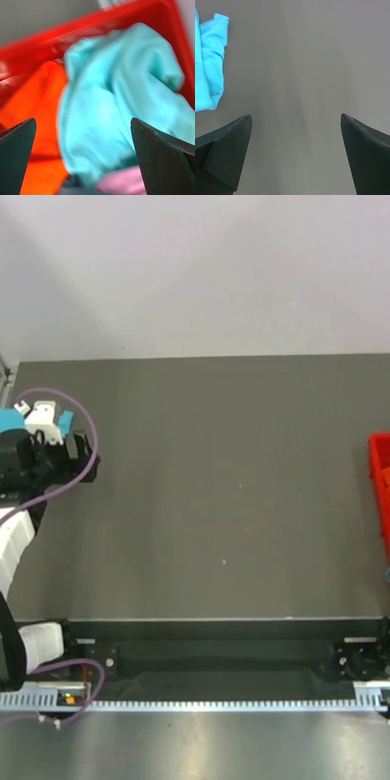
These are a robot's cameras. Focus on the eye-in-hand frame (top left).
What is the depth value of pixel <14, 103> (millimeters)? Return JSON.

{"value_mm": 197}

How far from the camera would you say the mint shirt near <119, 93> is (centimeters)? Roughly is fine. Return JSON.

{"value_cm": 20}

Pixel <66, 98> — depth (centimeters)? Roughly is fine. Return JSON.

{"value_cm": 20}

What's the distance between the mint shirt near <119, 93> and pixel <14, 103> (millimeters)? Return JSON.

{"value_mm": 134}

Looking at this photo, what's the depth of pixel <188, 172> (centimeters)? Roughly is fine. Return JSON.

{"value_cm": 7}

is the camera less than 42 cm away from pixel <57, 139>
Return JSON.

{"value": true}

